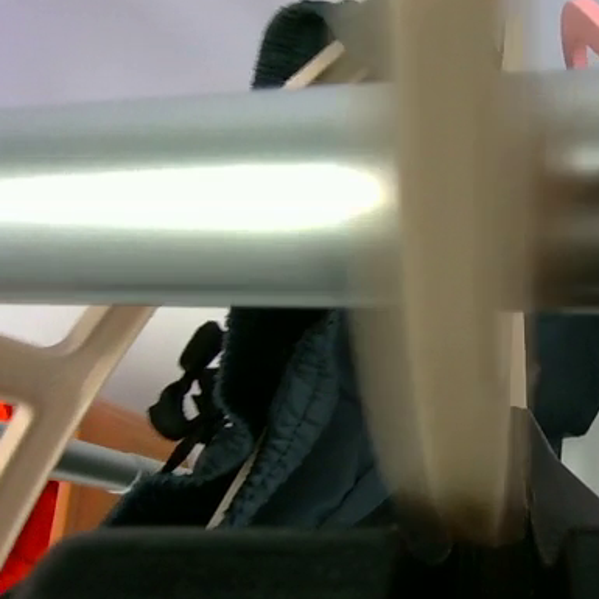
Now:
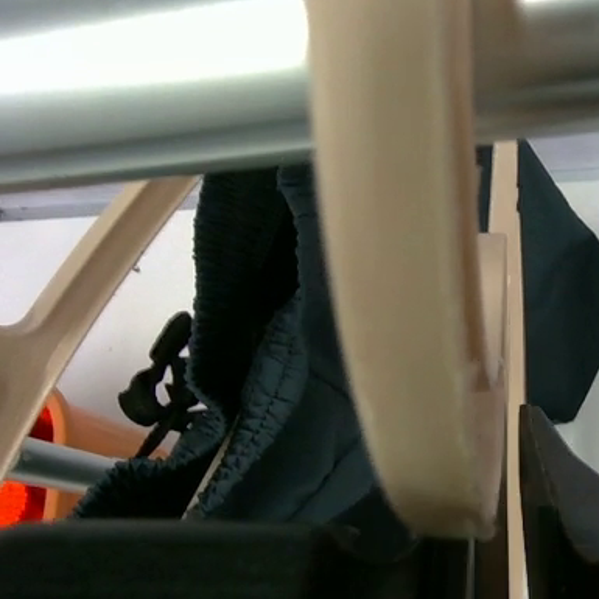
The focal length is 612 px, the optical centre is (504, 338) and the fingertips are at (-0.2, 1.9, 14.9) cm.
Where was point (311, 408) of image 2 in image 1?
[336, 429]
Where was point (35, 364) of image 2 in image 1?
[71, 383]
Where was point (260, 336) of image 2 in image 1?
[289, 354]
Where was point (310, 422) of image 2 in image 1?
[332, 443]
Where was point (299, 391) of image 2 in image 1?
[328, 415]
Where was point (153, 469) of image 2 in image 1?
[179, 484]
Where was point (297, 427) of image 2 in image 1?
[322, 448]
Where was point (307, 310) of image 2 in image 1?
[338, 333]
